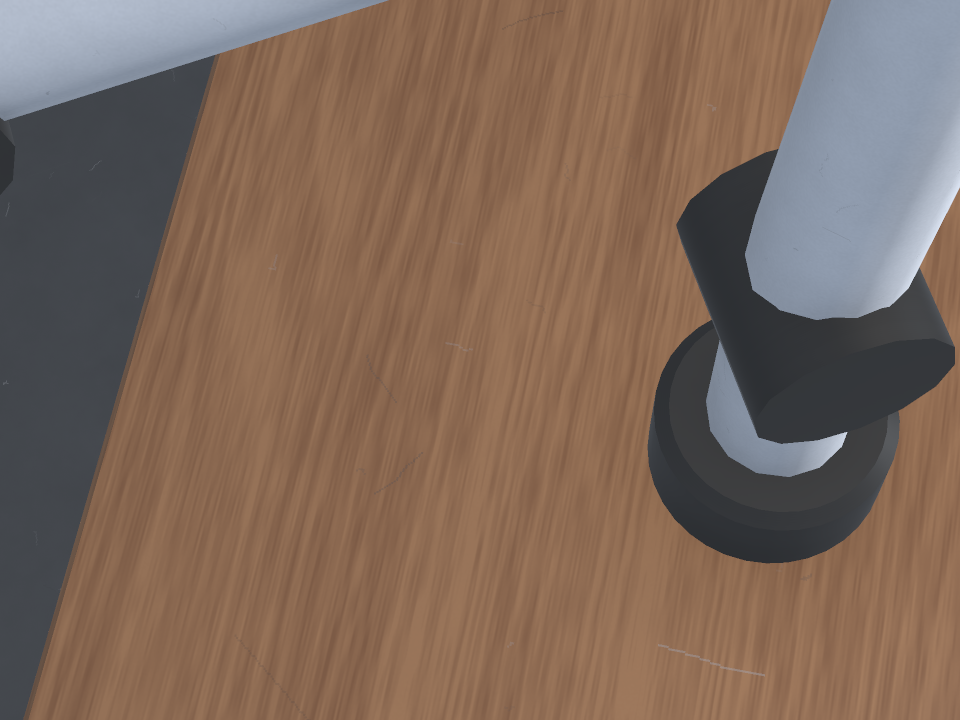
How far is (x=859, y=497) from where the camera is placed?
61.5cm

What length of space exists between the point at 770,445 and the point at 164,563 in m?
0.181

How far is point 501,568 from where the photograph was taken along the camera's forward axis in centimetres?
64.1

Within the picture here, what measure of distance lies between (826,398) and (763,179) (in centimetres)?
5.6

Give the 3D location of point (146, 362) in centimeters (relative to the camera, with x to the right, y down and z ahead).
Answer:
(-10.2, 0.1, 66.9)

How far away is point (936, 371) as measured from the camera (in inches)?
21.64

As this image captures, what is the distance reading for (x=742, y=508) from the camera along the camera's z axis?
0.612 m

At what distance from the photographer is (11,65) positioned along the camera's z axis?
0.404 m

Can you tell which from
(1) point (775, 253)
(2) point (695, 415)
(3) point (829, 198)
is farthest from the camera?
(2) point (695, 415)

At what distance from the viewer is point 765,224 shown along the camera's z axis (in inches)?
20.41

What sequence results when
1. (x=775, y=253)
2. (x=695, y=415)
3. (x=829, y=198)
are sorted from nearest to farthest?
(x=829, y=198) < (x=775, y=253) < (x=695, y=415)

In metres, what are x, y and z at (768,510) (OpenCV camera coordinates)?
(0.080, 0.042, 0.611)

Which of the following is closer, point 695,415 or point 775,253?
point 775,253

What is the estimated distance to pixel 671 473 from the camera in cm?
62.2

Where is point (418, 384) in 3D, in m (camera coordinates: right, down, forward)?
(-0.019, 0.007, 0.666)

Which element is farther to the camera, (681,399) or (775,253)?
(681,399)

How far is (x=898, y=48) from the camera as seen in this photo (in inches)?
16.90

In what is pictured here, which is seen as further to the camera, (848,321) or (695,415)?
(695,415)

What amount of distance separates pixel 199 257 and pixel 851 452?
21.1 centimetres

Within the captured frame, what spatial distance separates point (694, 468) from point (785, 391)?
0.296ft

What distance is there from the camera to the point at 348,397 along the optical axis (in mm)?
664

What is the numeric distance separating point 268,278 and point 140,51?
0.925ft

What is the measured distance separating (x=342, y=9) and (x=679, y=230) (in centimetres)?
18.6
